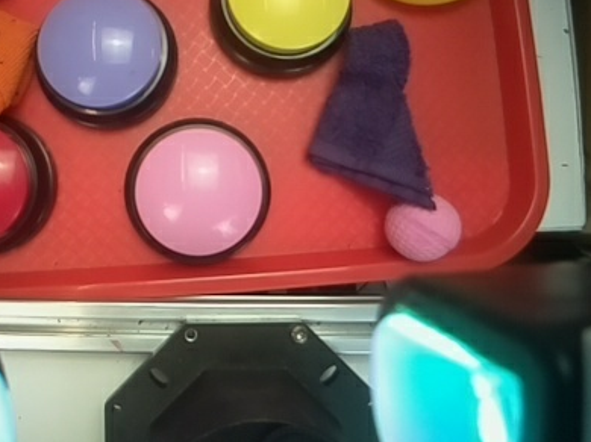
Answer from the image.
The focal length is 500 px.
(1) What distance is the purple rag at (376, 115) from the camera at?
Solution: 11.8 inches
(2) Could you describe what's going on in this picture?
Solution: A camera looks down on a tray holding several round, dome-topped buttons in different colours, along with folded cloth and a dimpled ball. Below the tray are a metal rail and a black angular part with screws, and a blurry dark object with a glowing teal face sits at the lower right.
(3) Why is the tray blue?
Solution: It isn't; the tray is red.
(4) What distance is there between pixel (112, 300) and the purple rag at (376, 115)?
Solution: 7.4 inches
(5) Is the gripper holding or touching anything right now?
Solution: It doesn't appear to be holding anything, though only a blurry part that may be one of its fingers can be seen clearly at the lower right.
